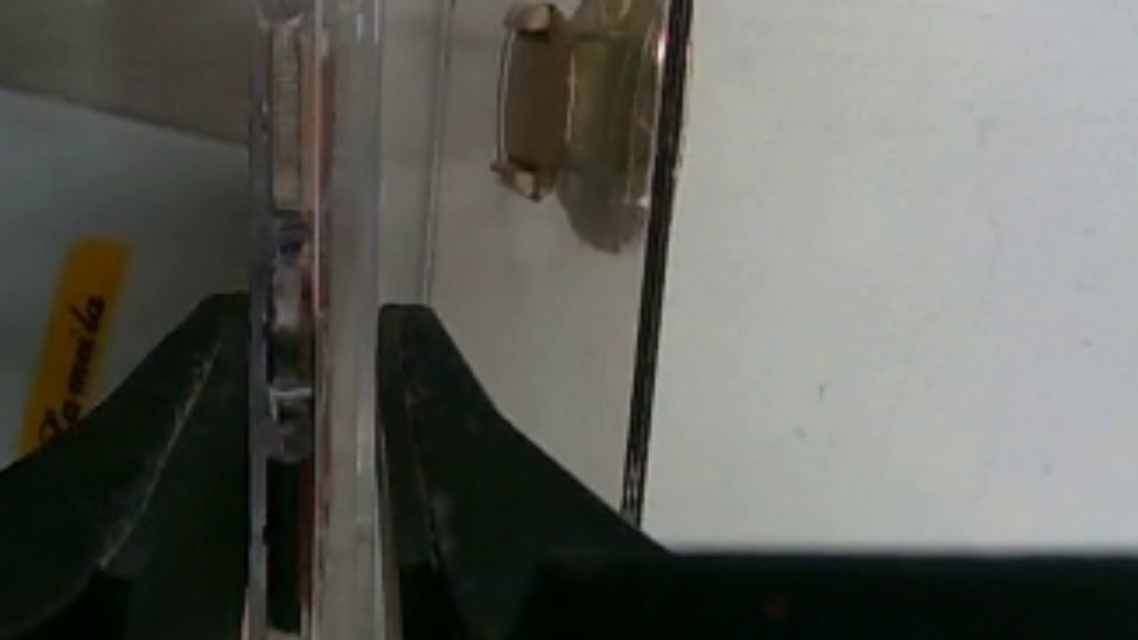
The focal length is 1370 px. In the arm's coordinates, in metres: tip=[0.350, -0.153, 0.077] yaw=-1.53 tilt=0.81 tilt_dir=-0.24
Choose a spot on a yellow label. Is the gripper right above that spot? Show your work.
Yellow label: at (71, 365)
Going straight down, the gripper lands at: (320, 330)
Error right in the image ≈ -0.023 m
Error up in the image ≈ -0.016 m
Image right, in the arm's axes = (cos(yaw), sin(yaw)) = (cos(-1.53), sin(-1.53)) = (0.041, -0.999)
Image up, in the arm's axes = (-sin(yaw), cos(yaw)) = (0.999, 0.041)
Move = error right * image right + error up * image up = -0.023 * (0.041, -0.999) + (-0.016) * (0.999, 0.041) = (-0.017, 0.022) m
New position = tip + move = (0.350, -0.153) + (-0.017, 0.022) = (0.333, -0.131) m
Length of the move = sqrt((-0.017)^2 + 0.022^2) = 0.028 m
Lined up (within 0.02 m)? 0.028 >= 0.02, so no
